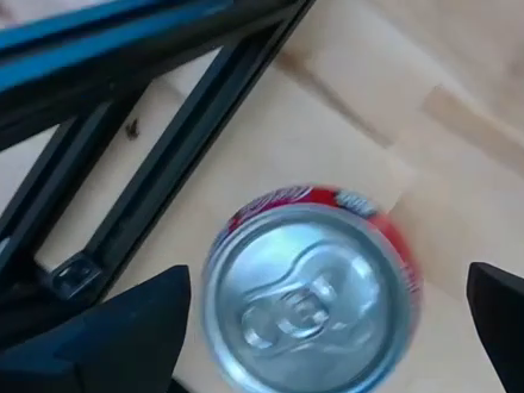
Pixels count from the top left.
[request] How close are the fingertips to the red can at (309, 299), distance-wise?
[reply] 1.2 centimeters
